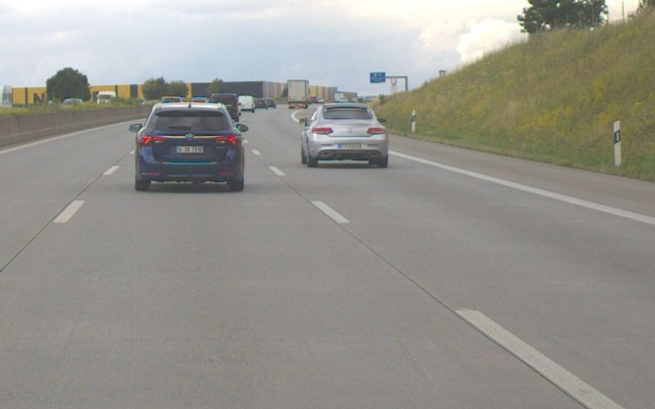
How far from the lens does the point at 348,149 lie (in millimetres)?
50245

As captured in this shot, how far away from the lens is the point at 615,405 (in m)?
11.7

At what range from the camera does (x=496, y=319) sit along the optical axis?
16.1 meters

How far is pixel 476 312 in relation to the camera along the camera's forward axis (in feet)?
54.6

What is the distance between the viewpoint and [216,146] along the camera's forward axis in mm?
36117

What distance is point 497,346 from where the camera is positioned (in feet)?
47.7

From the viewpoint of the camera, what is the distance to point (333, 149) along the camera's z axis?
167 ft

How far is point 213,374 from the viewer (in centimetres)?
1280
